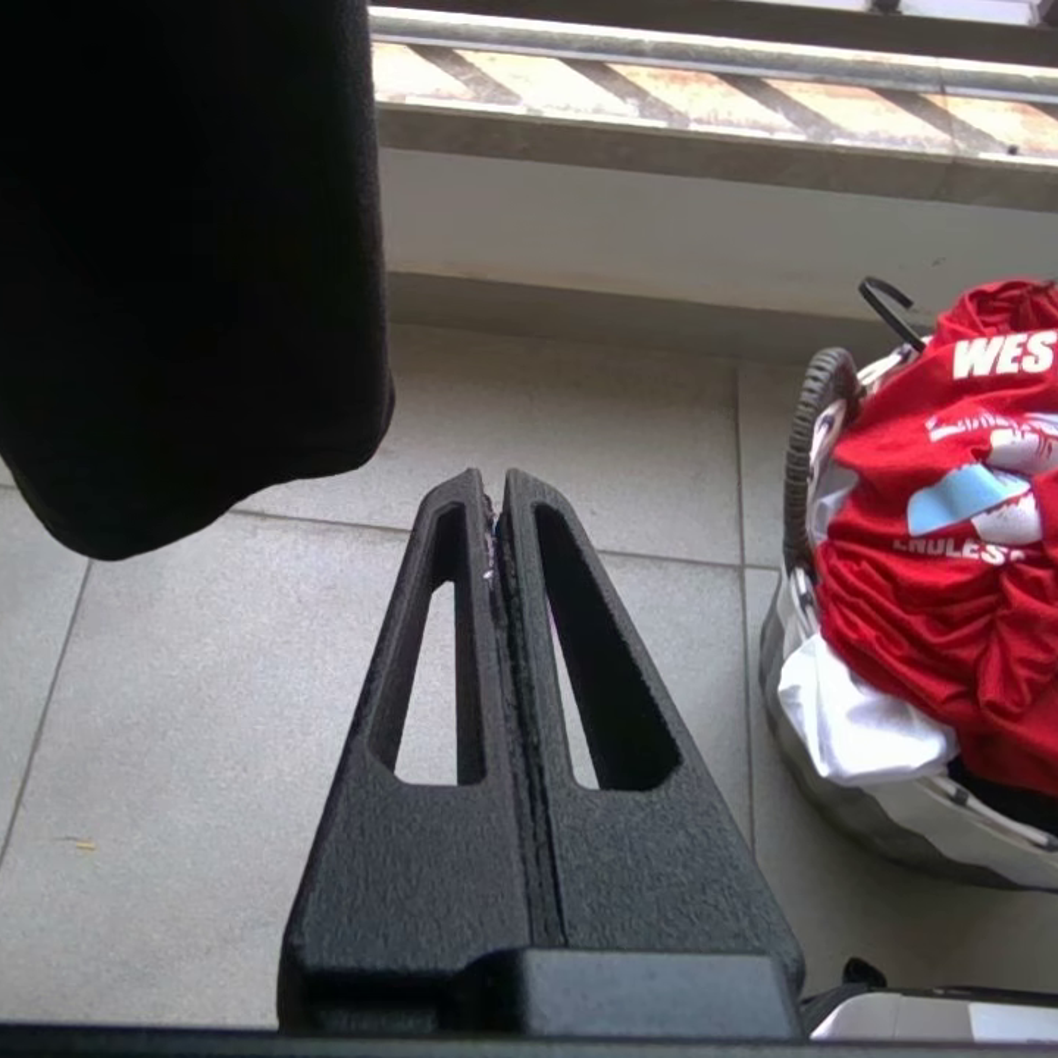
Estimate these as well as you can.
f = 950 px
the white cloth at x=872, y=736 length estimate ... 8.0 cm
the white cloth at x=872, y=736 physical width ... 5.0 cm
